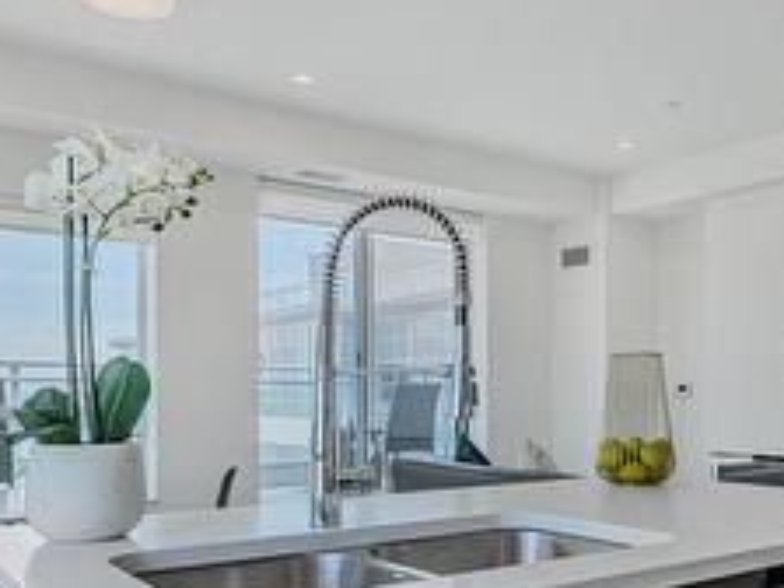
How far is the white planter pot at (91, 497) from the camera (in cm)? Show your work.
Edge pixels: (22, 491), (146, 491)
Real span ≈ 18.9 cm
Apparent span = 146 - 22 = 124 px
Focal length ≈ 880 px
Depth = focal length * real span / apparent span = 880 * 18.9 / 124 = 134.1 cm
